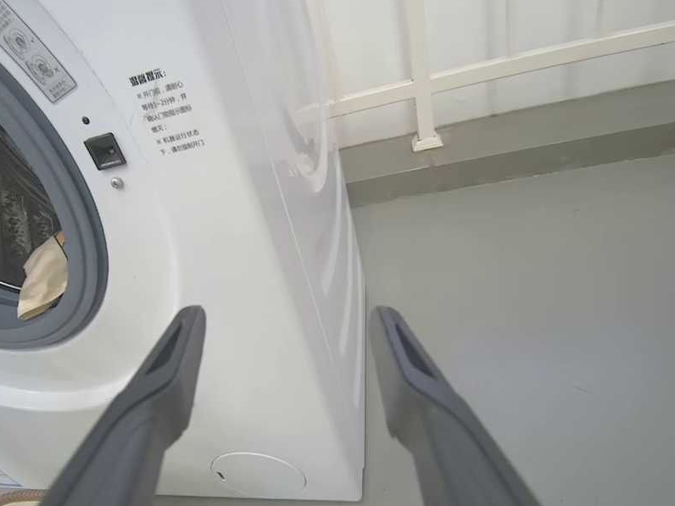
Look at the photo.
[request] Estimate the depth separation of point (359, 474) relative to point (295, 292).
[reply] ~0.147 metres.
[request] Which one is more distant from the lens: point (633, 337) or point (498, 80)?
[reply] Point (498, 80).
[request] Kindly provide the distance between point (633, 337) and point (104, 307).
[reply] ~0.631 metres.
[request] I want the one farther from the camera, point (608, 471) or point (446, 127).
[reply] Point (446, 127).
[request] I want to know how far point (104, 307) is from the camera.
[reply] ~0.329 metres.
